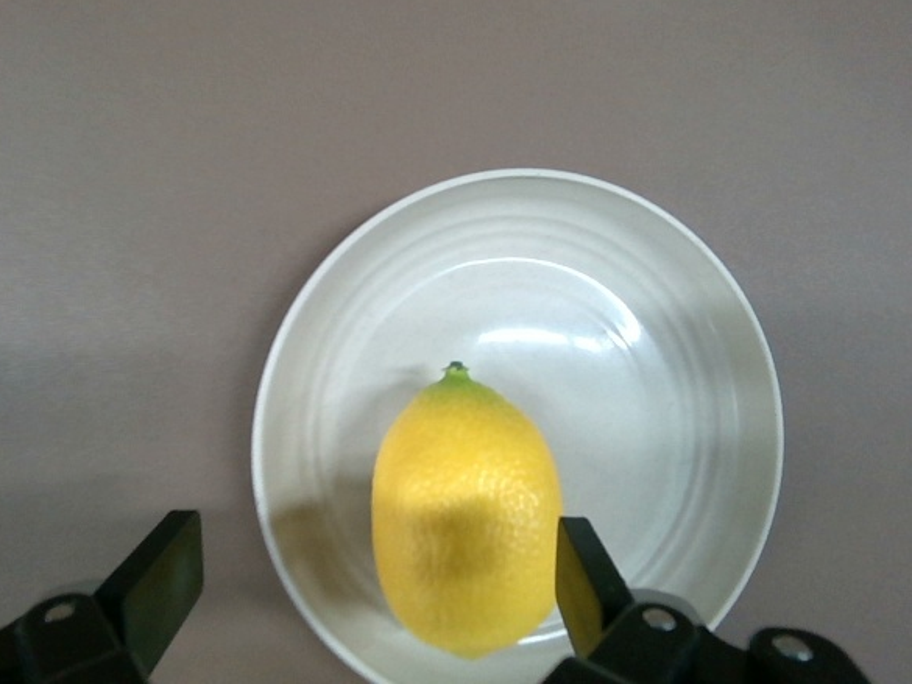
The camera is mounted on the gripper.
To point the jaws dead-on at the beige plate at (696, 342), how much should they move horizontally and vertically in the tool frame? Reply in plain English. To center the beige plate at (696, 342) on the tool axis, the gripper moves 12.1 cm right and 4.5 cm up.
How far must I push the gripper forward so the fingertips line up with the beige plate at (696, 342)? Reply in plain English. Depth-wise, along the approach, the beige plate at (696, 342) lies in front of the fingers by 8.1 cm.
